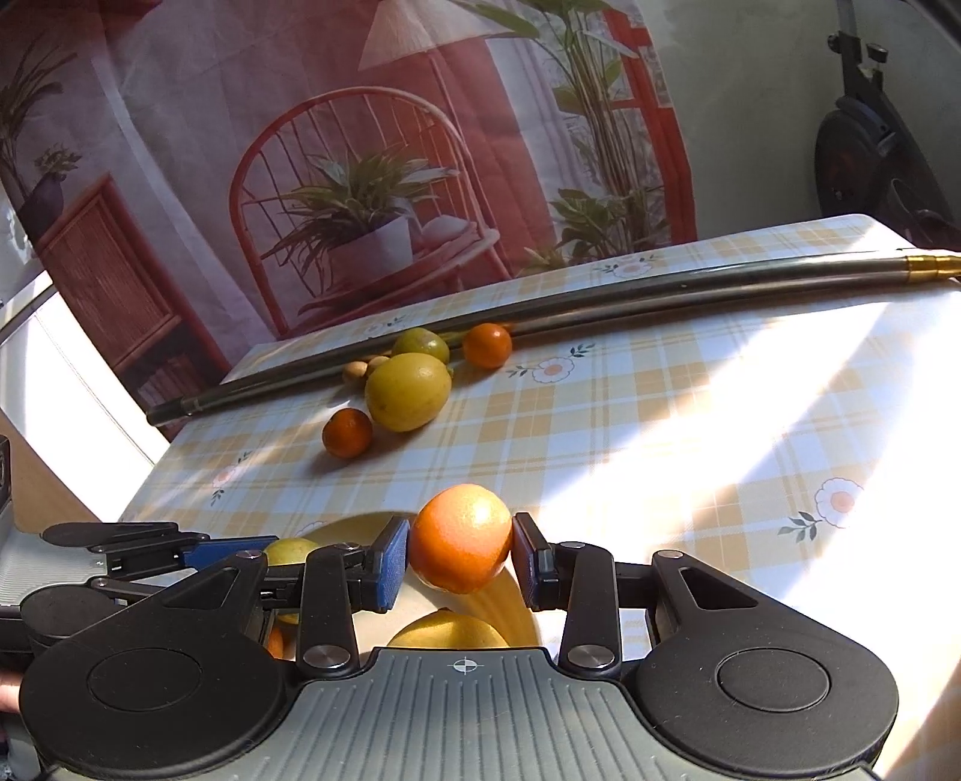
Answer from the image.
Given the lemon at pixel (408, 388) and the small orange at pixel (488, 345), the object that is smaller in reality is the small orange.
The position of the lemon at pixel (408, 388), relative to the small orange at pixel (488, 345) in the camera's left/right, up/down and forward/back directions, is 6 cm to the left, 4 cm down and 4 cm back.
